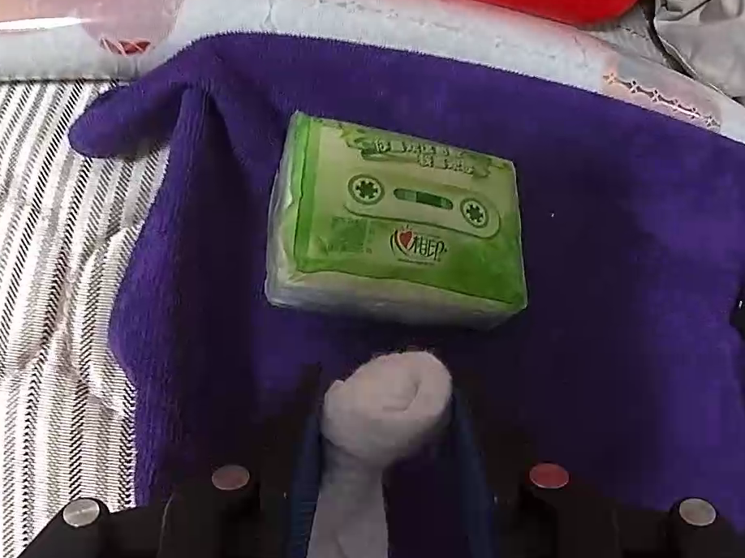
Sorting the image centre and the purple garment at (x=627, y=371) by x ascending, which comes first, the object or the centre?

the centre

If the frame stays fixed, which way must the picture move to put the purple garment at (x=627, y=371) in the centre, left or right?

left

